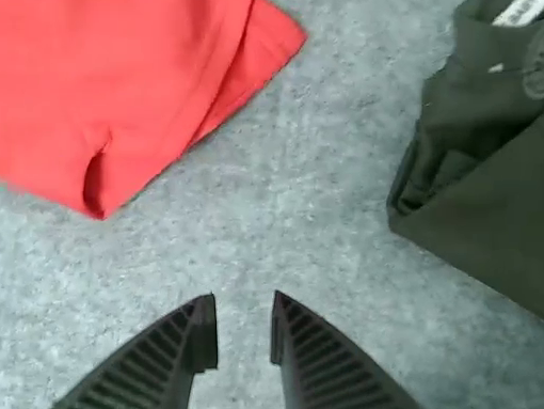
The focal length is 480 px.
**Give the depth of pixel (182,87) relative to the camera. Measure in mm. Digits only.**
216

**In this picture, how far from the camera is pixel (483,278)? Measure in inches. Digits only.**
8.8

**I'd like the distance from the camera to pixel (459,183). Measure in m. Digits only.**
0.216

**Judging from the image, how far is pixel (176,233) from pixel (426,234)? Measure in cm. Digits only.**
12.2

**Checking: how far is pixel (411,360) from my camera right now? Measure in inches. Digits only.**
9.1

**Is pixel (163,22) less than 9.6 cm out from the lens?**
no

